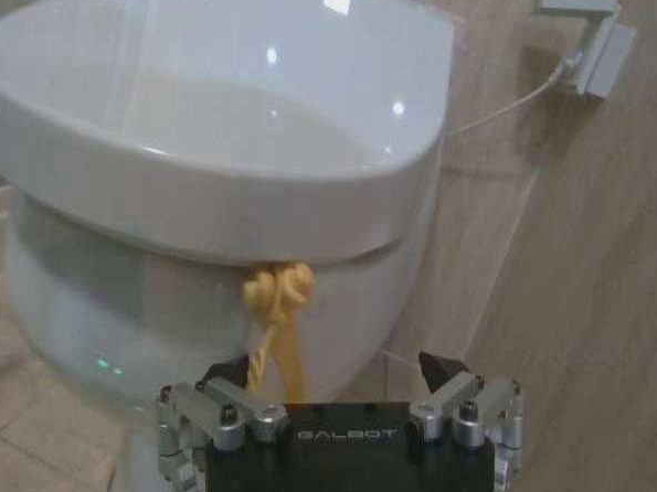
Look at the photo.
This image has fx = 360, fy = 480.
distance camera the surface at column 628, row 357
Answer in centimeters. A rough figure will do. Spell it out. Forty-six centimetres.
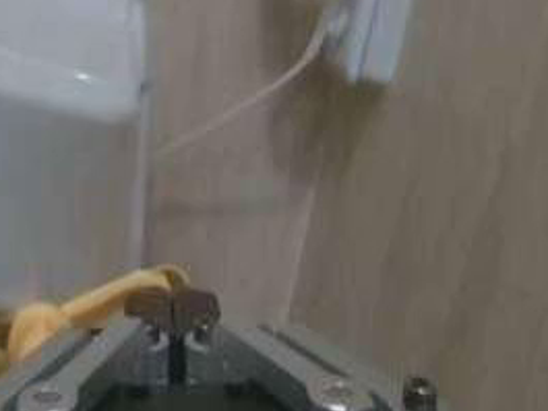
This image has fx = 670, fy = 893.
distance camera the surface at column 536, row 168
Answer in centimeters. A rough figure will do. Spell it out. Fifty-five centimetres.
